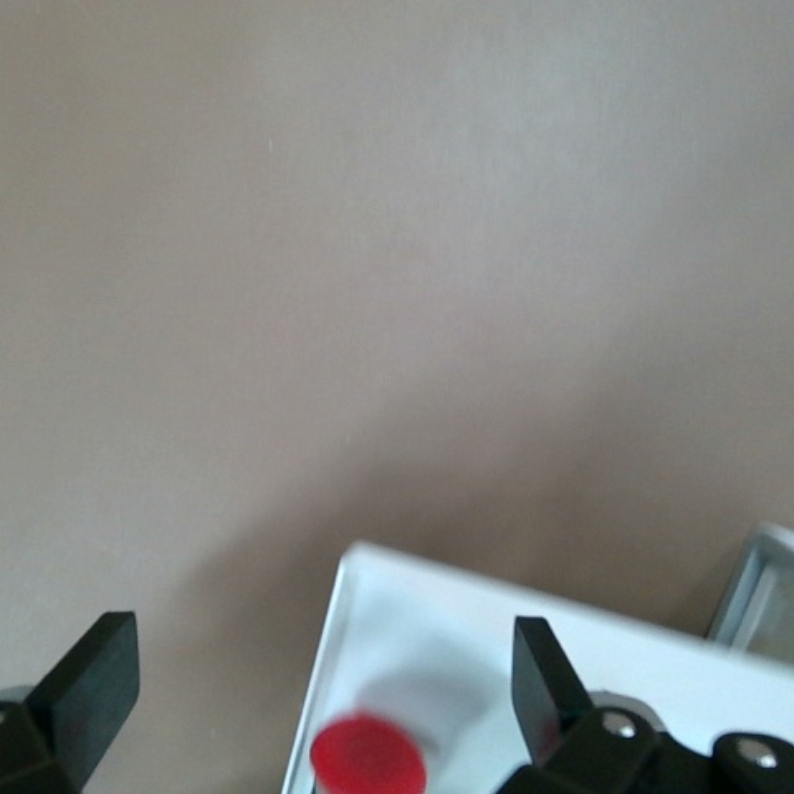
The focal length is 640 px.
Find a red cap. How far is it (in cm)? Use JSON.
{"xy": [369, 756], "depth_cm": 20.2}
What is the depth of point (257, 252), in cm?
35.7
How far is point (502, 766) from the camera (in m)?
0.221
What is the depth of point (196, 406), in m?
0.376
